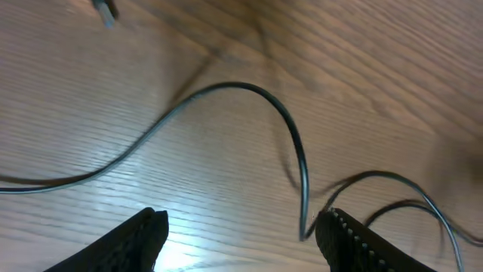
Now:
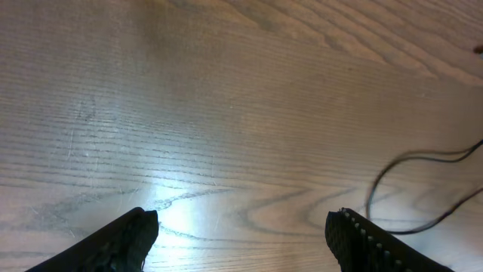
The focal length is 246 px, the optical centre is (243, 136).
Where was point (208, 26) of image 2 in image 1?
[251, 82]
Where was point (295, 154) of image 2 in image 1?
hidden
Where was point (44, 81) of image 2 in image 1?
[70, 126]
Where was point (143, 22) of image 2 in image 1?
[184, 73]
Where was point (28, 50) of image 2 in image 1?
[61, 92]
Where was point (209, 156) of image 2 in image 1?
[233, 221]
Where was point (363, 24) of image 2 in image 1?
[412, 92]
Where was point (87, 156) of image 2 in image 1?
[98, 210]
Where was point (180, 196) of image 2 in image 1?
[195, 266]
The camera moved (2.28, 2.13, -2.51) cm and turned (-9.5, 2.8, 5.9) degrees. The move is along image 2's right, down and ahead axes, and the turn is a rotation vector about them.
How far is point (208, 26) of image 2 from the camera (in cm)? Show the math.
In image 1: (251, 82)
Lens distortion: small
Without the rotation = (251, 82) rotated by (9.5, -2.8, -5.9) degrees = (231, 37)
Disparity in x = 231 - 208 = 23 px
Pixels from centre = 231 - 243 = -12 px
Depth = (focal length × move right - pixels from centre × move ahead) / disparity = (246 × 2.28 - (-12) × (-2.51)) / 23 = (560.88 - 30.12) / 23 = 530.76 / 23 = 23.1 cm
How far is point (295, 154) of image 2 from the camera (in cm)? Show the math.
In image 1: hidden, so can't triangulate
Depth by eye ≈ 31.0 cm
